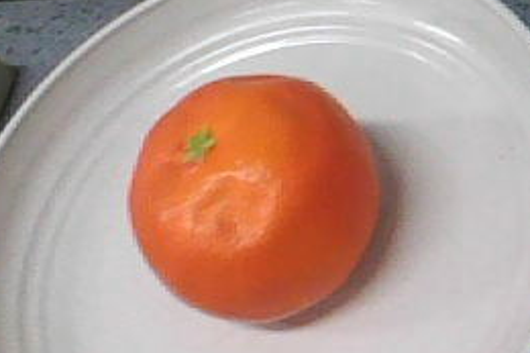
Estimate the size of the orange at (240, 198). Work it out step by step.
Actual size ≈ 6.9 cm
Edges: (129, 198), (380, 198)
Size in the image = 380 − 129 = 251 px
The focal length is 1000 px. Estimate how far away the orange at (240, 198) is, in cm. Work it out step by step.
Distance = focal length × actual size ÷ size in the image = 1000 × 6.9 ÷ 251 = 27.5 cm
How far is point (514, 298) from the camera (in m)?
0.27
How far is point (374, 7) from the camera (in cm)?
33.5
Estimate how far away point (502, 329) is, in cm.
26.5
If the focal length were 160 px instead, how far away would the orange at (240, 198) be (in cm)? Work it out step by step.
Distance = focal length × actual size ÷ size in the image = 160 × 6.9 ÷ 251 = 4.4 cm
